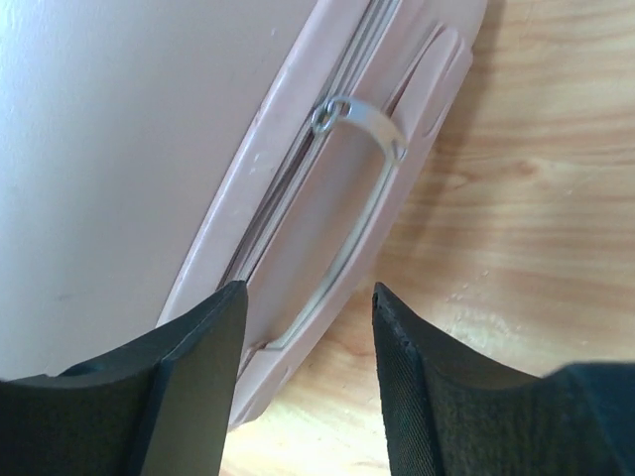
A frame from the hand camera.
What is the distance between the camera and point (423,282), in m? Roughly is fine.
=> About 0.25 m
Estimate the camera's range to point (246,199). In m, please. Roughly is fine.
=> About 0.16 m
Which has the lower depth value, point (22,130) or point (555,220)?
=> Point (22,130)
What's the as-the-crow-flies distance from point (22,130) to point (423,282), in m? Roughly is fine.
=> About 0.21 m
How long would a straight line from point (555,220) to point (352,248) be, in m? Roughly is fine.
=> About 0.11 m
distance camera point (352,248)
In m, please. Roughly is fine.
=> About 0.20 m
